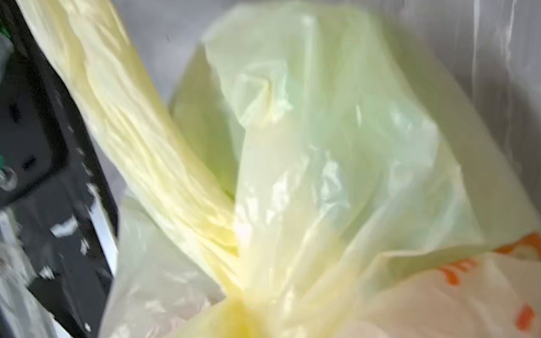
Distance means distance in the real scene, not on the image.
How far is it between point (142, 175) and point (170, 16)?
17.2 centimetres

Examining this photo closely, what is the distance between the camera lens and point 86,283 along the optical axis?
269mm

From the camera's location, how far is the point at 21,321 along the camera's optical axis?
28.0cm

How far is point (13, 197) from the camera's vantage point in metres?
0.295

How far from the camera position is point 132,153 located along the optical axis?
0.462 feet

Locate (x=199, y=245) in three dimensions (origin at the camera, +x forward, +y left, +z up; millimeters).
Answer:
(131, 20, -22)

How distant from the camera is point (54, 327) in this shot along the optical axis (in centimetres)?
27.0

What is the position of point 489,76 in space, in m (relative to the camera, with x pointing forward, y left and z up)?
(0.196, -0.113, 0.045)

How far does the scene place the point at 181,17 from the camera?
0.281 metres

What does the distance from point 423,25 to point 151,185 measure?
0.162 metres

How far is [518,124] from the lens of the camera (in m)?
0.186

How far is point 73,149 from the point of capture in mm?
292

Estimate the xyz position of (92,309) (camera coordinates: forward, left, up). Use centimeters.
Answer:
(26.4, 10.3, -7.9)

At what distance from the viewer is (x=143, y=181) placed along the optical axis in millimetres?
139
